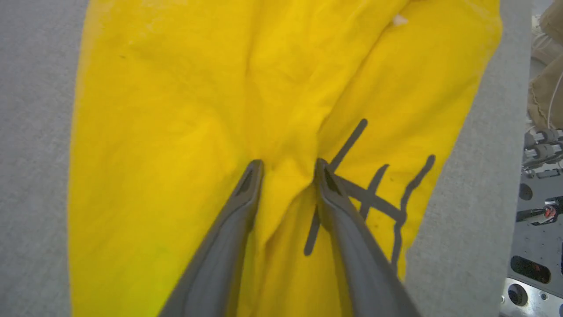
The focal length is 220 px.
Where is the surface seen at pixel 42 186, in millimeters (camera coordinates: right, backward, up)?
(-114, -98, -17)

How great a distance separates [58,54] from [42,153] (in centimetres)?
5.5

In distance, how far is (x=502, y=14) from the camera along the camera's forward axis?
0.136 metres

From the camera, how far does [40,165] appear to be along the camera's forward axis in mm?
100

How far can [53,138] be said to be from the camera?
103mm

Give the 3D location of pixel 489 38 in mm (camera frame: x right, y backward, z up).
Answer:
(136, -131, 73)

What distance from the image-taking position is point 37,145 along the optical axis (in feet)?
0.336

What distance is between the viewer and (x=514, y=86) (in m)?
0.126

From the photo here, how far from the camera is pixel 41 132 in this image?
0.340 feet

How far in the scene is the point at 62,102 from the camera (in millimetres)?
106

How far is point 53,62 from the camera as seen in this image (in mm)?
110

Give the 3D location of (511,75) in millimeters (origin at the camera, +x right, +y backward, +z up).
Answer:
(147, -128, 49)

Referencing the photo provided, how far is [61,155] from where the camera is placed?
101mm
